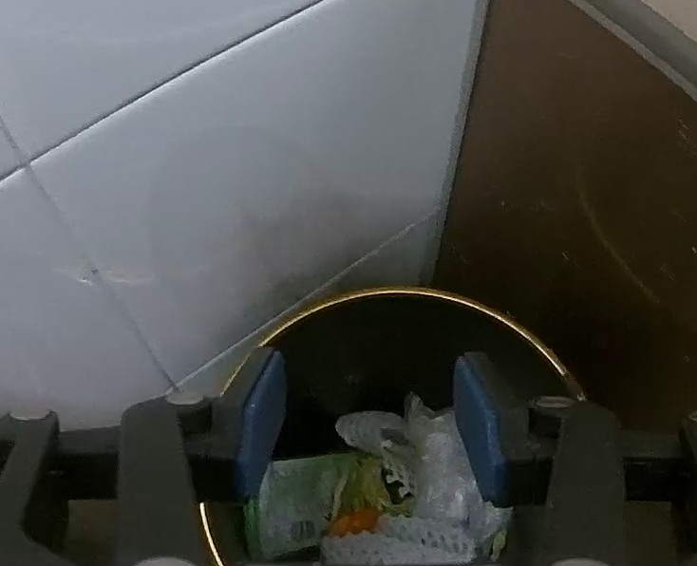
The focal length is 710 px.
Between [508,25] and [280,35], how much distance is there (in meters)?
0.122

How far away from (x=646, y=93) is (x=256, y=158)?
0.589ft

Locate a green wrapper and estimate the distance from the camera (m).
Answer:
(294, 503), 0.481 m

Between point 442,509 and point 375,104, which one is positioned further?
point 442,509

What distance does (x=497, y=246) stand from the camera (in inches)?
18.94

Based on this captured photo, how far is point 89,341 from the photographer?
1.152 ft

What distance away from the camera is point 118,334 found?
0.366 meters

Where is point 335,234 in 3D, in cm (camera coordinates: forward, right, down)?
(43.5, -0.8, -3.0)

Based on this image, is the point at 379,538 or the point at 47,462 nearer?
the point at 47,462

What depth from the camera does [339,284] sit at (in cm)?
49.7

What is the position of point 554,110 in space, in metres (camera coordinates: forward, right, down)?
(0.339, 0.104, -0.086)

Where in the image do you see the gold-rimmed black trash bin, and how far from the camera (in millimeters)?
(499, 318), 414 millimeters

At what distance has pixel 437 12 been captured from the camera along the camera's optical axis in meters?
0.327

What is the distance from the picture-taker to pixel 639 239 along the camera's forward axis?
345 mm

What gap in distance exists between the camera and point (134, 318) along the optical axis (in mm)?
364

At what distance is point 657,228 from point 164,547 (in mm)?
315

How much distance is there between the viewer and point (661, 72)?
0.852 feet

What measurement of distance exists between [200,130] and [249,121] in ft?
0.081
